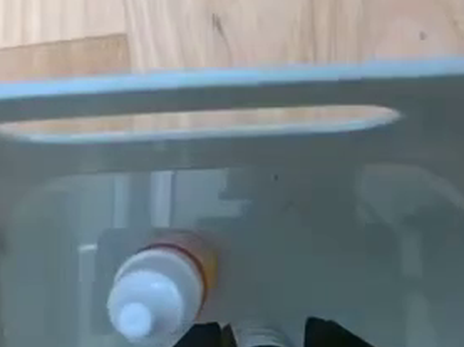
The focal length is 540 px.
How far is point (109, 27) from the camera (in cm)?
13.4
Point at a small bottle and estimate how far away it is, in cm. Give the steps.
Position in the image: (164, 277)
Edges: (121, 267), (201, 305)
Apparent size = sqrt((201 - 121)^2 + (305 - 267)^2) = 89 px
Real size: about 1.7 cm
Distance from the camera = focal length * real size / apparent size = 540 * 1.7 / 89 = 10.3 cm
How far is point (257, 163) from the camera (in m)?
0.13
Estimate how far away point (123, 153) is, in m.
0.13
